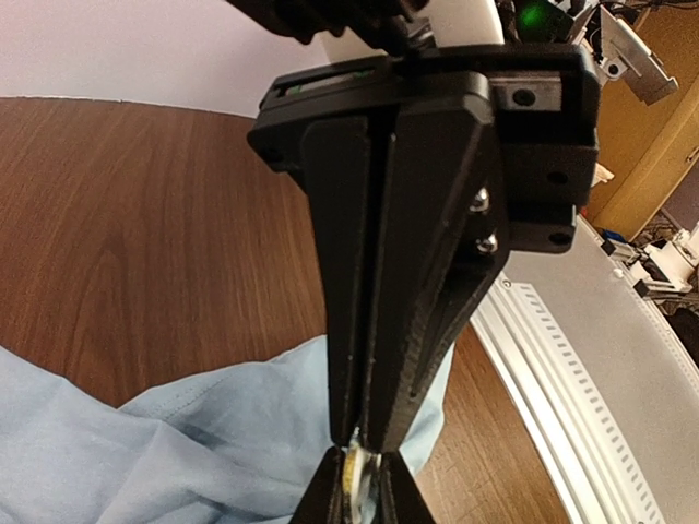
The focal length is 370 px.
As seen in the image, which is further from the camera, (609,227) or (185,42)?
(609,227)

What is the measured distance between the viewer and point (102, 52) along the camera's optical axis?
0.305 m

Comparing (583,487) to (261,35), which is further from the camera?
(261,35)

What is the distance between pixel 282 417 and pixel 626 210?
115.69 inches

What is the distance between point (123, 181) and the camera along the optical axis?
25.6 centimetres

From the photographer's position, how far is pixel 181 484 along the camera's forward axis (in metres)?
0.108

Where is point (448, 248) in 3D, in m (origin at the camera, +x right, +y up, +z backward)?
(0.019, 0.005, -0.075)

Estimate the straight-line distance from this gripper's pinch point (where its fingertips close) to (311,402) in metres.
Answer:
0.093

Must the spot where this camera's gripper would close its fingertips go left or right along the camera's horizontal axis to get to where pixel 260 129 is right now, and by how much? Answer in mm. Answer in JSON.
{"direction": "left", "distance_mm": 30}

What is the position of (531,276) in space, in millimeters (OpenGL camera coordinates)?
(207, -5, -410)

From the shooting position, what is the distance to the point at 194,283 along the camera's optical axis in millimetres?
221

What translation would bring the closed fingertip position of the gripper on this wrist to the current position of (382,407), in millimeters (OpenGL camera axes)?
(4, 24, 17)

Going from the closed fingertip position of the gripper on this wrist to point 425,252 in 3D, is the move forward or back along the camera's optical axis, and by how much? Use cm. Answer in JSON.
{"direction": "back", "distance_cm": 2.1}

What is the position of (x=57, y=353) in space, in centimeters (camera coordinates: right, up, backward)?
(-16.1, -4.3, -14.8)

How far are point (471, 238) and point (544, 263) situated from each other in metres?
0.415

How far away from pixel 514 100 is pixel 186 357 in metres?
0.193

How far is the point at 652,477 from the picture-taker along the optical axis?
9.58 inches

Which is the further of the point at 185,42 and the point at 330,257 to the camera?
the point at 185,42

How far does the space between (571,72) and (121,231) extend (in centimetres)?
26.7

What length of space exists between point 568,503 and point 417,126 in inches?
10.88

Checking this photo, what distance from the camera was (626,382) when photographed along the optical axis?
33.8 centimetres

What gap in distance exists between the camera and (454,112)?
0.230ft

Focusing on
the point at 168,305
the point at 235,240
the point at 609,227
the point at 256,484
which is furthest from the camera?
the point at 609,227

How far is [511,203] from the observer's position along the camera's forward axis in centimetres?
10.9

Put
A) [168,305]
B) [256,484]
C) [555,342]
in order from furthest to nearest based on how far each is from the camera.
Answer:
1. [555,342]
2. [168,305]
3. [256,484]

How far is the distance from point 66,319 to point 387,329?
194 mm

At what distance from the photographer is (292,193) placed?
33.5cm
